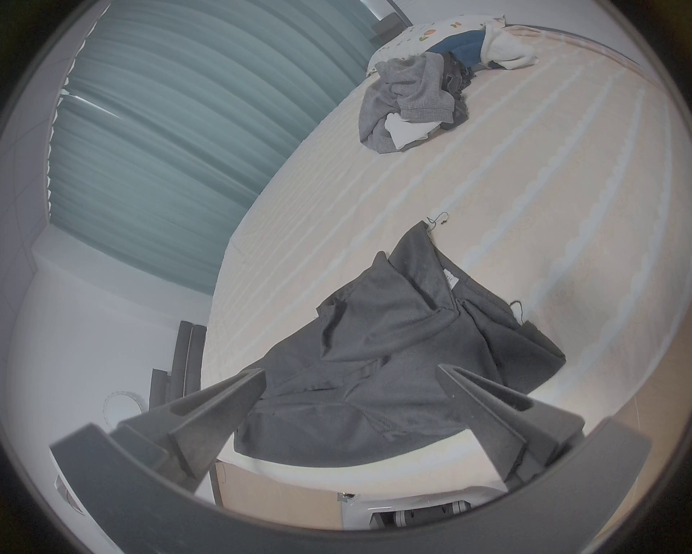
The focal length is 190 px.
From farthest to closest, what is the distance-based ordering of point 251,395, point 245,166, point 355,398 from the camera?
1. point 245,166
2. point 355,398
3. point 251,395

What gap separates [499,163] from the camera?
0.178 meters

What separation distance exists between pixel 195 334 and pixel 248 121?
227.1cm

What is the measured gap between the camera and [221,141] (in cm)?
104.3

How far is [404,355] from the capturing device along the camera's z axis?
179 millimetres

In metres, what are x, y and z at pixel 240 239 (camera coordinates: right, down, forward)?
(-0.644, -0.231, 1.039)

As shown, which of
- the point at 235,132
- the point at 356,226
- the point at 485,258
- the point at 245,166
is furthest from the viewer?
the point at 245,166

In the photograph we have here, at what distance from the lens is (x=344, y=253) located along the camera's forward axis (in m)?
0.319

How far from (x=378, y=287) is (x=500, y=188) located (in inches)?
7.74

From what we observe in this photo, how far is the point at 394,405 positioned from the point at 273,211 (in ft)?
2.543

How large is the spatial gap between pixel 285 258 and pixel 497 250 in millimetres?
446

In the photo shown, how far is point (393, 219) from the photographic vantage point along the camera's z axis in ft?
0.891

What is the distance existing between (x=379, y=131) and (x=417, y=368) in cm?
42.1

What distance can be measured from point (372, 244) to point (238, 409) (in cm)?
25.8

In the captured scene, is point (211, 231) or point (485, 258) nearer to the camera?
point (485, 258)

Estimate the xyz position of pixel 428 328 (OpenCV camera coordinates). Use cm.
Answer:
(8.1, 5.0, 17.0)

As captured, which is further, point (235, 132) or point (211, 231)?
point (211, 231)

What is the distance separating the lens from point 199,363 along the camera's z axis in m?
1.697

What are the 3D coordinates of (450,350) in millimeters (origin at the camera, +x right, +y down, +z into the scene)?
(97, 67, 152)

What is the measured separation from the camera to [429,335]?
169mm

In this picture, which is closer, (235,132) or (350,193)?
(350,193)

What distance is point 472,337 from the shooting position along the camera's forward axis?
14.3 cm

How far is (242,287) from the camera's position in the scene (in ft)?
2.139
